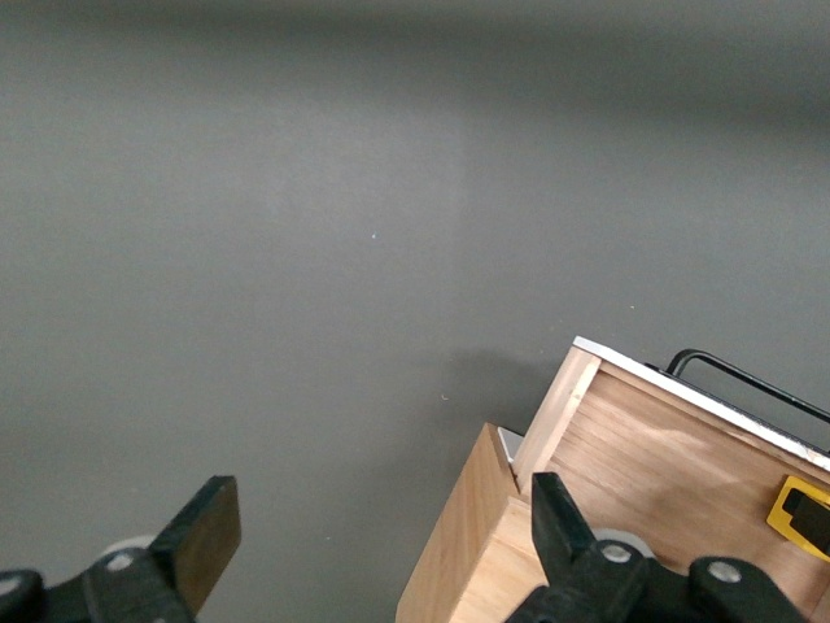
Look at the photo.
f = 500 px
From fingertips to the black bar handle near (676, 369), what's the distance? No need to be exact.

35cm

